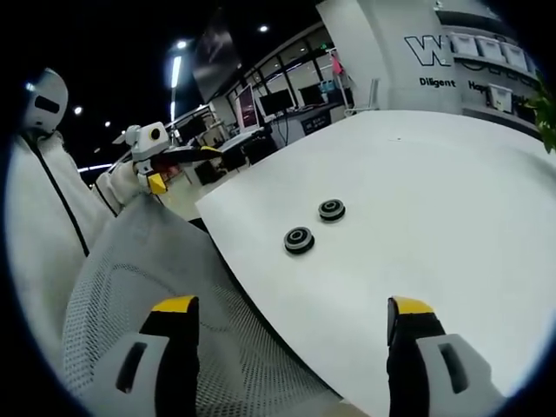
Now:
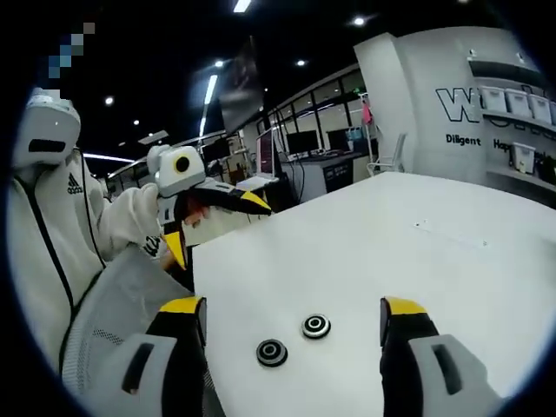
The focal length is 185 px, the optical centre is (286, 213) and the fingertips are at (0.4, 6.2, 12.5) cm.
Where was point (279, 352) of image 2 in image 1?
[305, 235]
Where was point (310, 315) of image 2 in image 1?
[325, 201]
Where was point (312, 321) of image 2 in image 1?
[328, 204]
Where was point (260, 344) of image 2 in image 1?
[286, 233]
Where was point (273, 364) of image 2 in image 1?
[301, 250]
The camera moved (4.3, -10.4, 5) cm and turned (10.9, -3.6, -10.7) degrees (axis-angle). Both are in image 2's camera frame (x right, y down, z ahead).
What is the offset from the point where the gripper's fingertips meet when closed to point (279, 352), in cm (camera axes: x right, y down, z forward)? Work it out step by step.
Same point in image 1: (305, 235)
Lens distortion: too large to triangulate
Depth by eye: about 19.9 cm
Right of the camera: about -0.9 cm
Down from the camera: about 18.8 cm
Offset = (right, down, depth) - fingertips = (-0.9, 18.8, 19.9) - (0.4, 6.2, 12.5) = (-1.3, 12.6, 7.4) cm
Between the fingers? no
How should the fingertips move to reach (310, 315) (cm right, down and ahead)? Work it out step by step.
Same point in image 1: (325, 201)
Lens distortion: too large to triangulate
Depth by eye: about 25.0 cm
Right of the camera: about 3.7 cm
Down from the camera: about 15.6 cm
Offset = (right, down, depth) - fingertips = (3.7, 15.6, 25.0) - (0.4, 6.2, 12.5) = (3.3, 9.4, 12.5) cm
Between the fingers? no
